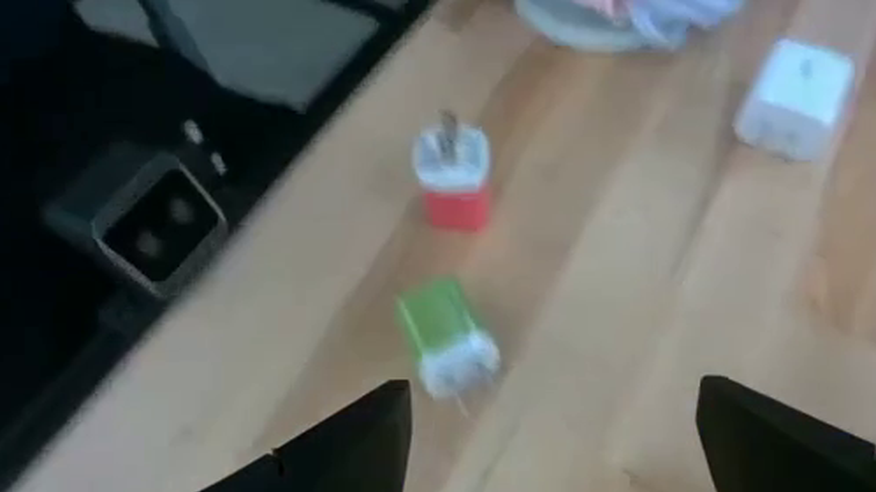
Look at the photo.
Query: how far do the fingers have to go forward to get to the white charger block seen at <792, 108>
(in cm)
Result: around 17 centimeters
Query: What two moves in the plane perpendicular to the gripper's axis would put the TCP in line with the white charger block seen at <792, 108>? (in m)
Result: right by 0.11 meters, up by 0.05 meters
